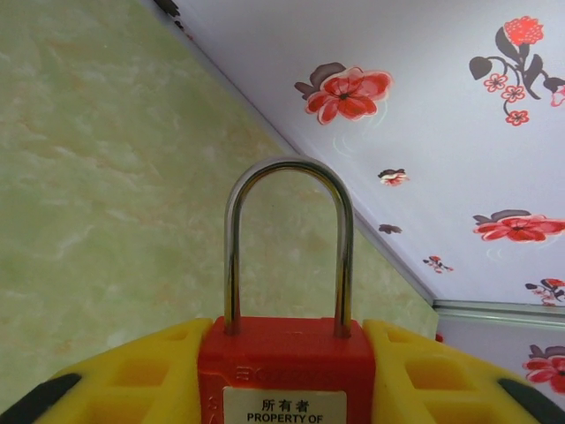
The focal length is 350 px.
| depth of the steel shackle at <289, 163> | 0.078 metres |
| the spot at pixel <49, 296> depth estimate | 0.288 metres |
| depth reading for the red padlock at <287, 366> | 0.073 metres |
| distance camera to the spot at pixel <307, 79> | 0.426 metres |
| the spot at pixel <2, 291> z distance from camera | 0.267 metres |
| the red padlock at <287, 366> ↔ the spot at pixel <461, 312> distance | 0.832 metres |
